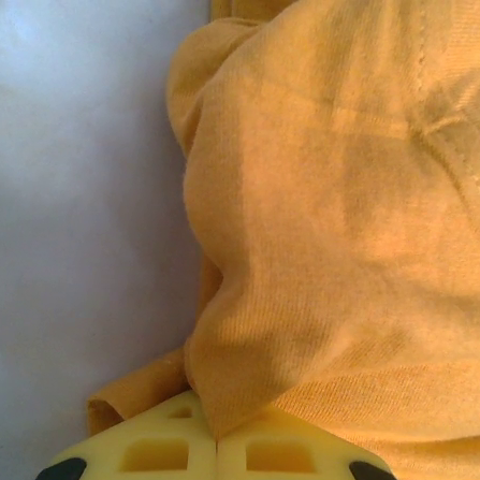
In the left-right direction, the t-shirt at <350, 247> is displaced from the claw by 0.024 m to the right.
